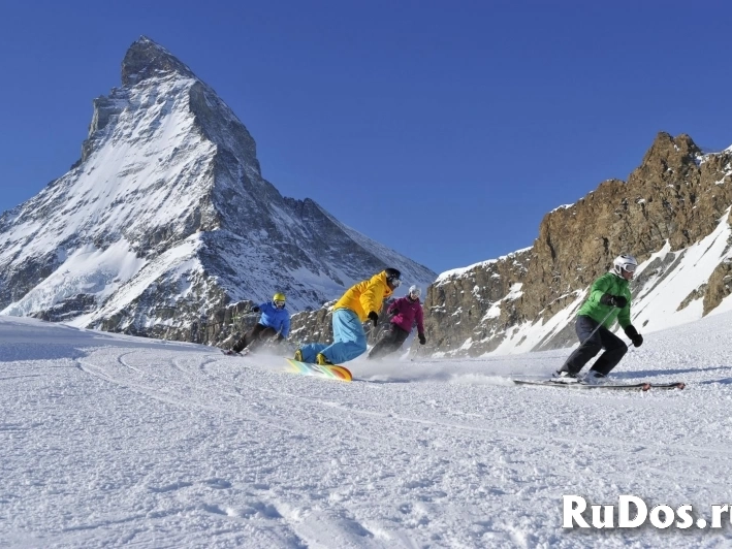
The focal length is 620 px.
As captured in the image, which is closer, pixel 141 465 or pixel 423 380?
pixel 141 465

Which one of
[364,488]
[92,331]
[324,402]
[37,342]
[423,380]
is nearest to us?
[364,488]

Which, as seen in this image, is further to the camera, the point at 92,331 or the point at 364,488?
the point at 92,331

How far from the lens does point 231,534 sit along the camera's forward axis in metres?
2.68

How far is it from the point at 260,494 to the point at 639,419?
3498mm

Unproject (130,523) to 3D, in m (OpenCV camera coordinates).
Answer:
(-1.04, 1.10, 2.75)

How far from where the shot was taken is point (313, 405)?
605 centimetres

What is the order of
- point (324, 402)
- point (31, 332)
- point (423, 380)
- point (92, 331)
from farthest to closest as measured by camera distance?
point (92, 331) > point (31, 332) > point (423, 380) > point (324, 402)

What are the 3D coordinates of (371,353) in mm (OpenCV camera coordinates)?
(109, 1681, 13251)

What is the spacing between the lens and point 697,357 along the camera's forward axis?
31.5ft

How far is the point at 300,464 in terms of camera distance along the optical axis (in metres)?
3.74

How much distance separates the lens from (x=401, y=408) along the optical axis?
598 cm

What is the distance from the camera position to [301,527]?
2769mm

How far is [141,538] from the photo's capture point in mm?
2606

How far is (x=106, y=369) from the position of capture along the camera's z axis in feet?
31.0

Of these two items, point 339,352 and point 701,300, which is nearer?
point 339,352

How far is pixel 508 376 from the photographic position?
9.43 meters

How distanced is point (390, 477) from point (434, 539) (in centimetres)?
84

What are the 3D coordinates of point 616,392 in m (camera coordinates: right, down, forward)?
(2.85, 1.35, 7.11)

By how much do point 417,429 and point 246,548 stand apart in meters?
2.50

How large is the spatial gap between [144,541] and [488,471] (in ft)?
6.40

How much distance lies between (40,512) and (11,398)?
3.72 metres

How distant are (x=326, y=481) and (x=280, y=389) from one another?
13.1ft
